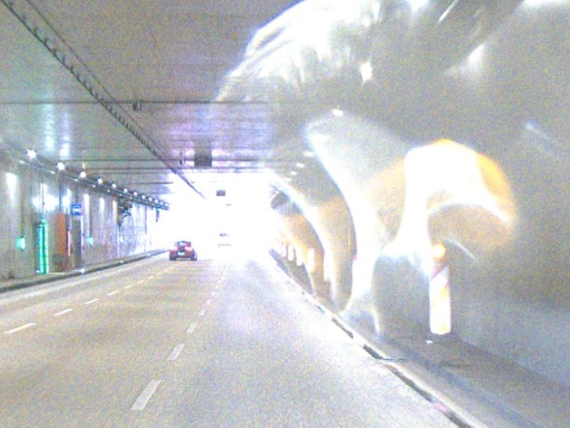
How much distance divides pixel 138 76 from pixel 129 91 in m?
3.07

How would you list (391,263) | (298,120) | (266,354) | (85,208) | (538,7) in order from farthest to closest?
(85,208) > (298,120) > (391,263) > (266,354) > (538,7)

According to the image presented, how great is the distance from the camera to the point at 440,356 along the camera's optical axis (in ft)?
59.4

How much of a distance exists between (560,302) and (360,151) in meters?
25.3

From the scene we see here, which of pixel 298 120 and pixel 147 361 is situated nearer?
pixel 147 361

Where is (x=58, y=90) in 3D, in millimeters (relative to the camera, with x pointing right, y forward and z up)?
(-5565, 33262, 2888)

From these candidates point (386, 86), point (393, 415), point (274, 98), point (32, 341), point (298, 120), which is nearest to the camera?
point (393, 415)

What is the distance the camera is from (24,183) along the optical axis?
2189 inches

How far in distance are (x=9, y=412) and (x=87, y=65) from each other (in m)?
17.0

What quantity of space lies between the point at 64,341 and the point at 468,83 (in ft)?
24.5

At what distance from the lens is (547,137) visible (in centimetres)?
1541

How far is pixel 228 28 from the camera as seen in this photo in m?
24.1

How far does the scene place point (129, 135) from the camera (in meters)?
46.9

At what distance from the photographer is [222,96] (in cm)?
3483

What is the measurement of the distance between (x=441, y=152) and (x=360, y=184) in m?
16.9

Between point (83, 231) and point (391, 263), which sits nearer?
point (391, 263)

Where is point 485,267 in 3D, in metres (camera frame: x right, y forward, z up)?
(2.88, 19.43, -0.73)

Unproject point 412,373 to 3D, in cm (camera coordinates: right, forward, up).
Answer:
(159, 1691, -191)

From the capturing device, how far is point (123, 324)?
26485mm

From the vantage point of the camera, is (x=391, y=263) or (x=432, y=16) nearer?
(x=432, y=16)

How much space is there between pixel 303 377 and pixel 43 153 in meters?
40.9

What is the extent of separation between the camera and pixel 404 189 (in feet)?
96.0

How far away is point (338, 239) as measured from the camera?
5014 cm
